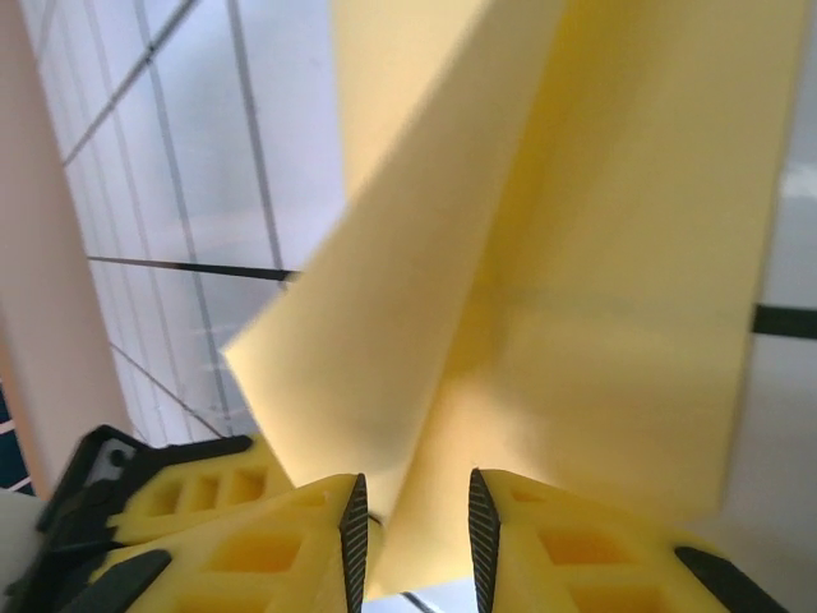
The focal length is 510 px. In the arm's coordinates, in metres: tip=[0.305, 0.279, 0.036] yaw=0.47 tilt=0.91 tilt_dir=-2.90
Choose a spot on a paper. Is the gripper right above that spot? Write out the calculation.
Paper: pixel (575, 256)
Going straight down, the gripper lands at: (508, 450)
Gap right in the picture ~ 0.013 m
Gap up in the picture ~ 0.044 m
Picture right, in the arm's axes = (cos(yaw), sin(yaw)) = (cos(0.47), sin(0.47)) = (0.892, 0.453)
Picture up, in the arm's axes = (-sin(yaw), cos(yaw)) = (-0.453, 0.892)
Move = gap right * picture right + gap up * picture up = 0.013 * (0.892, 0.453) + 0.044 * (-0.453, 0.892) = (-0.008, 0.045) m
Goal = tip + move = (0.305, 0.279) + (-0.008, 0.045) = (0.297, 0.324) m
Length of the move = sqrt((-0.008)**2 + 0.045**2) = 0.046 m
Lined up (within 0.02 m)? 0.046 >= 0.02, so no
